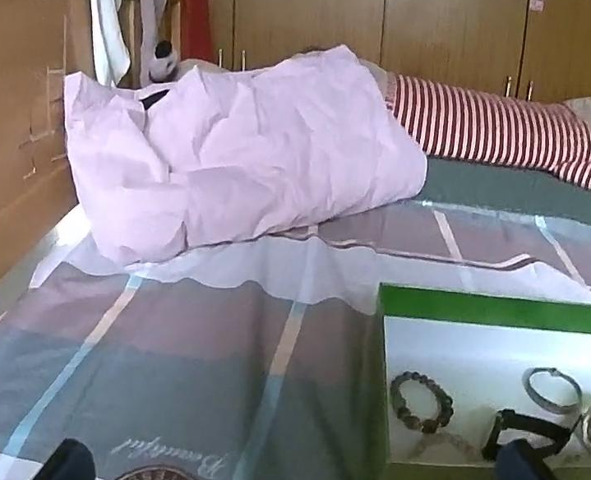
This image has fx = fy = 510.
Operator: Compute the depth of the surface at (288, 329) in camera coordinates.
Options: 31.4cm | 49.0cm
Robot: 49.0cm
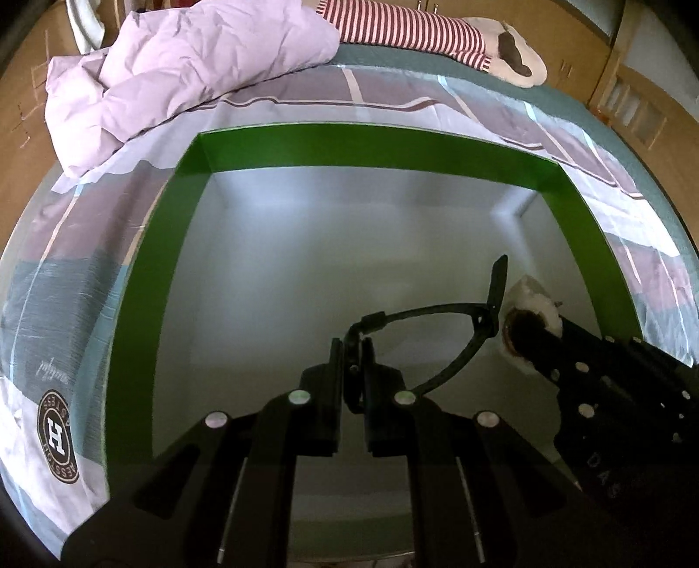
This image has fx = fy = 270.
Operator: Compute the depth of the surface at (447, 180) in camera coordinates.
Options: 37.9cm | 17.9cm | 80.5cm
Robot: 17.9cm
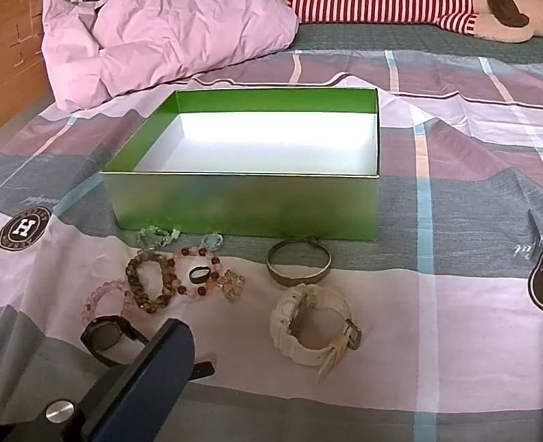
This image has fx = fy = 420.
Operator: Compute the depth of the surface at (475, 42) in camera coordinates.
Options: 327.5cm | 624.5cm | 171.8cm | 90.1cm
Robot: 90.1cm
